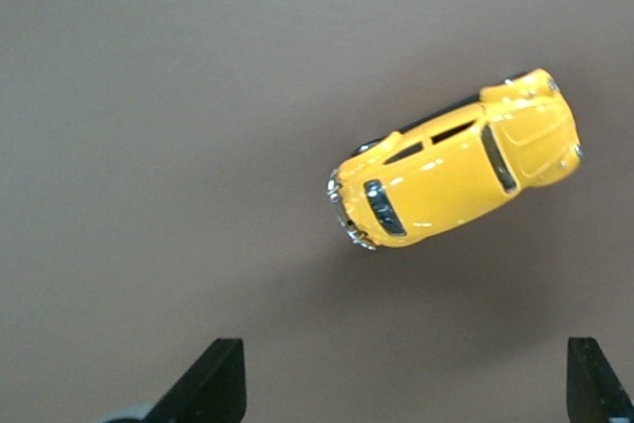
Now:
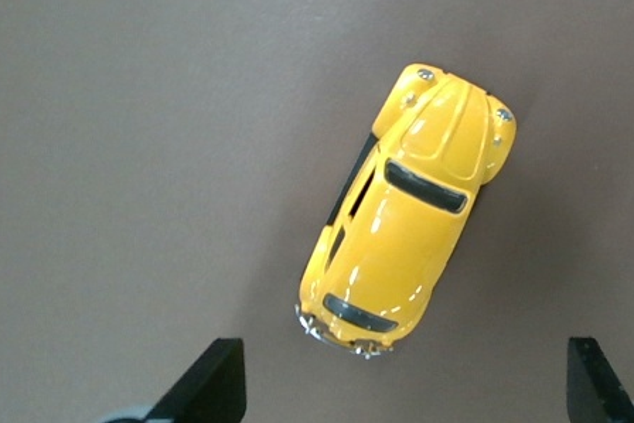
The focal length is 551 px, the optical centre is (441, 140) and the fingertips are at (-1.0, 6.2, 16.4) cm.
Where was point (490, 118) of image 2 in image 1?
[568, 147]
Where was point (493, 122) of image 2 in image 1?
[567, 151]
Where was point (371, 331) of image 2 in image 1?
[380, 226]
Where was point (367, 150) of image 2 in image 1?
[465, 103]
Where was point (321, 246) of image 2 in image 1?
[386, 145]
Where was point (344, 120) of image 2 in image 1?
[463, 71]
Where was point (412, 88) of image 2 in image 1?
[536, 88]
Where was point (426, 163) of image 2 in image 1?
[509, 144]
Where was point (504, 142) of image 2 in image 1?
[564, 169]
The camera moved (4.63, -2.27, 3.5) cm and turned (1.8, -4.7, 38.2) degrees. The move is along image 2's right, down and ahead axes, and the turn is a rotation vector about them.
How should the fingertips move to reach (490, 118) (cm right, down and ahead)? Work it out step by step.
Same point in image 1: (568, 147)
Lens distortion: small
Without the rotation = (568, 147) rotated by (-1.8, 4.7, -38.2) degrees = (595, 67)
Disparity in x = 595 - 490 = 105 px
Pixels from centre = 595 - 441 = 154 px
Depth = (focal length * move right - pixels from centre * move ahead) / disparity = (551 * 4.63 - 154 * 3.5) / 105 = (2551.13 - 539) / 105 = 2012.13 / 105 = 19.2 cm
Right of the camera = (x - centre x) * depth / focal length = (490 - 441) * 19.2 / 551 = 1.7 cm
Down from the camera = (y - centre y) * depth / focal length = (118 - 140) * 19.2 / 551 = -0.8 cm
Offset = (right, down, depth) - fingertips = (1.7, -0.8, 19.2) - (-1.0, 6.2, 16.4) = (2.7, -7.0, 2.8) cm
Between the fingers? no
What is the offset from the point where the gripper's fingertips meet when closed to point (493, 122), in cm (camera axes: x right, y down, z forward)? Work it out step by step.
Same point in image 1: (567, 151)
Lens distortion: small
Without the rotation = (567, 151) rotated by (-1.8, 4.7, -38.2) degrees = (597, 71)
Disparity in x = 597 - 493 = 104 px
Pixels from centre = 597 - 441 = 156 px
Depth = (focal length * move right - pixels from centre * move ahead) / disparity = (551 * 4.63 - 156 * 3.5) / 104 = (2551.13 - 546) / 104 = 2005.13 / 104 = 19.3 cm
Right of the camera = (x - centre x) * depth / focal length = (493 - 441) * 19.3 / 551 = 1.8 cm
Down from the camera = (y - centre y) * depth / focal length = (122 - 140) * 19.3 / 551 = -0.6 cm
Offset = (right, down, depth) - fingertips = (1.8, -0.6, 19.3) - (-1.0, 6.2, 16.4) = (2.8, -6.8, 2.9) cm
Between the fingers? no
